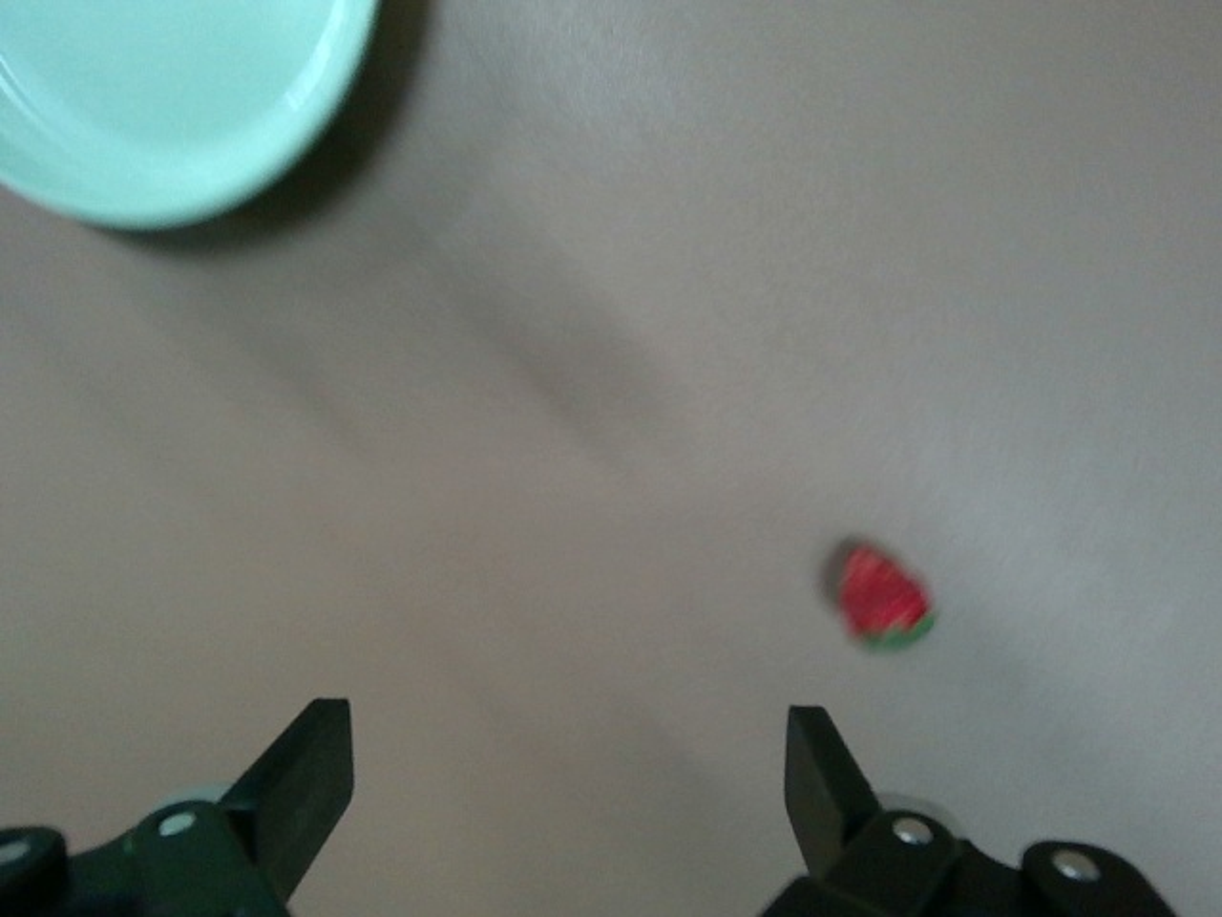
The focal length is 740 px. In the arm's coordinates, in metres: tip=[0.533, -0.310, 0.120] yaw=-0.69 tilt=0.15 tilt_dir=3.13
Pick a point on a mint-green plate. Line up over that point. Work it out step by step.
Mint-green plate: pixel (149, 113)
Going straight down, the gripper lands at: (628, 567)
Offset right in the picture ≈ -0.173 m
Offset up in the picture ≈ 0.172 m
Picture right, in the arm's axes = (cos(yaw), sin(yaw)) = (cos(-0.69), sin(-0.69)) = (0.771, -0.637)
Picture up, in the arm's axes = (-sin(yaw), cos(yaw)) = (0.637, 0.771)
Move = offset right × picture right + offset up × picture up = -0.173 × (0.771, -0.637) + 0.172 × (0.637, 0.771) = (-0.024, 0.243) m
Goal = tip + move = (0.533, -0.310) + (-0.024, 0.243) = (0.509, -0.067) m
Distance to move = √((-0.024)² + 0.243²) = 0.244 m
Already lined up (within 0.02 m)? 0.244 ≥ 0.02, so no
